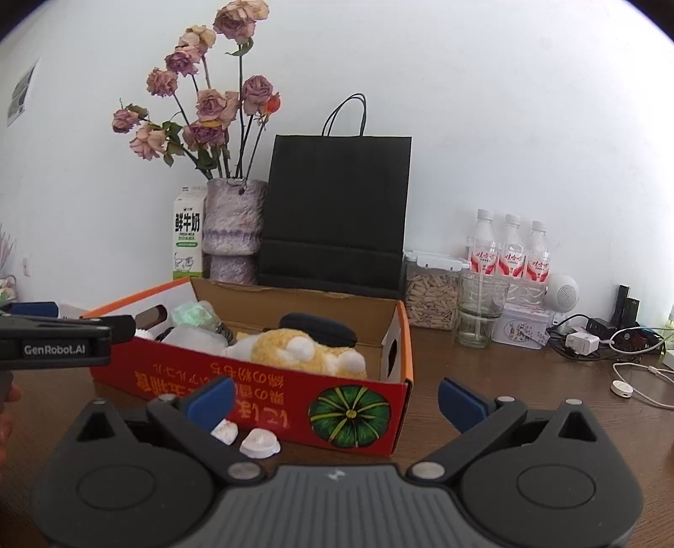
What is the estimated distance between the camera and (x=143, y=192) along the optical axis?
68.6 cm

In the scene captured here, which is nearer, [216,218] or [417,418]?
[417,418]

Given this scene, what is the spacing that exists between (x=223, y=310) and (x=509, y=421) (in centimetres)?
43.7

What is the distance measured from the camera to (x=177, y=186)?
66.4 centimetres

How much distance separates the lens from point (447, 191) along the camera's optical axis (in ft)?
1.830

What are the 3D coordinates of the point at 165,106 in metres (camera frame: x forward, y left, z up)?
(0.613, 0.456, 0.526)

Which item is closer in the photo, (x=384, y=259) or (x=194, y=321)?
(x=194, y=321)

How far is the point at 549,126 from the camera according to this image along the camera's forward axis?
18.55 inches

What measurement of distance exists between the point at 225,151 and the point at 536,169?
1.984 feet

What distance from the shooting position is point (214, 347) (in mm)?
292

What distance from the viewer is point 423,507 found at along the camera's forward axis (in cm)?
4.4

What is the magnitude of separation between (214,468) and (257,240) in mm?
548

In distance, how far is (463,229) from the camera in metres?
0.570

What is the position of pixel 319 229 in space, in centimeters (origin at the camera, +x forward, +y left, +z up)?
(51.7, 3.0, 12.6)

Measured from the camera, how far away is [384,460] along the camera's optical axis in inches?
8.44

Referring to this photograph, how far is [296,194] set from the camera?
51.3 centimetres

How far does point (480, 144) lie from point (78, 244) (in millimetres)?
1200

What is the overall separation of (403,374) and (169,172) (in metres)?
0.753

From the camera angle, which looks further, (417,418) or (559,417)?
(417,418)

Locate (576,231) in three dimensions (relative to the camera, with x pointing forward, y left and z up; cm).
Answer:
(51.4, -50.9, 15.7)

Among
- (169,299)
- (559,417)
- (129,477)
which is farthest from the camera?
(169,299)

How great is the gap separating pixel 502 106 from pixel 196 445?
0.717 meters

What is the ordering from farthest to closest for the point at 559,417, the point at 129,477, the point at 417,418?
the point at 417,418 > the point at 559,417 > the point at 129,477
